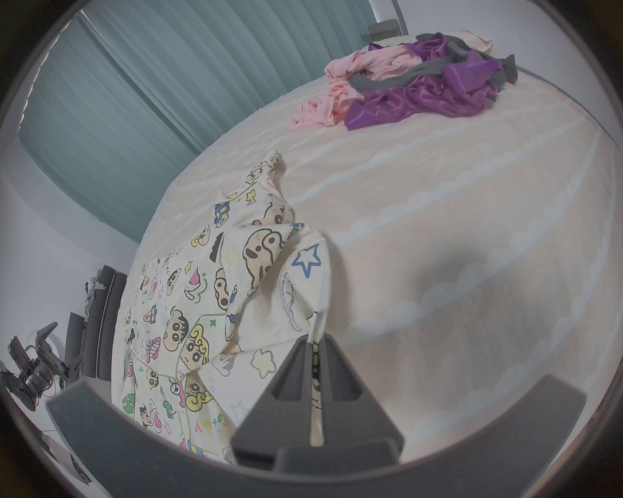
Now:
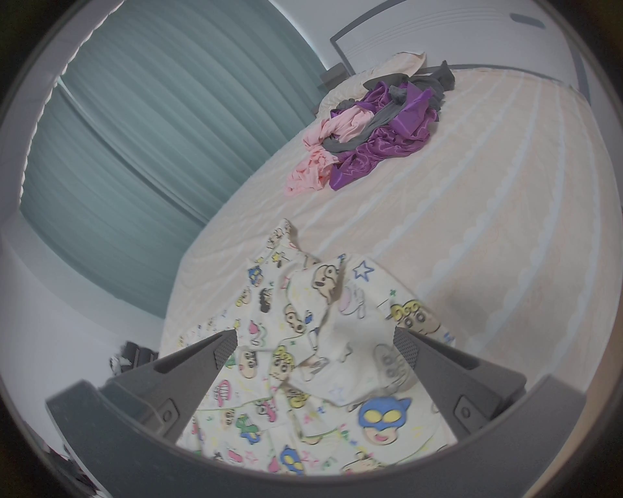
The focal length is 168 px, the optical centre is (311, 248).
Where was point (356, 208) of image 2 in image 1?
[370, 155]
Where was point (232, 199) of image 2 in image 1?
[233, 129]
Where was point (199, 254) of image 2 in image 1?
[183, 182]
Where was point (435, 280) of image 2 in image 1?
[460, 291]
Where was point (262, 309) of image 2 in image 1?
[211, 257]
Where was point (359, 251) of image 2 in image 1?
[358, 210]
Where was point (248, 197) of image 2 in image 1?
[248, 128]
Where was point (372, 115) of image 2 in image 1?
[420, 61]
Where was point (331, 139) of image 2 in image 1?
[362, 75]
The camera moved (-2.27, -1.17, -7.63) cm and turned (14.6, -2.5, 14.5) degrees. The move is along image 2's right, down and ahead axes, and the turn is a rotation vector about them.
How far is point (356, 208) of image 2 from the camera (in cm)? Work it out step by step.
In image 1: (370, 155)
Lens distortion: too large to triangulate
Depth: about 28.0 cm
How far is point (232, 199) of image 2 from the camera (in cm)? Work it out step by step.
In image 1: (233, 129)
Lens distortion: too large to triangulate
Depth: about 101.7 cm
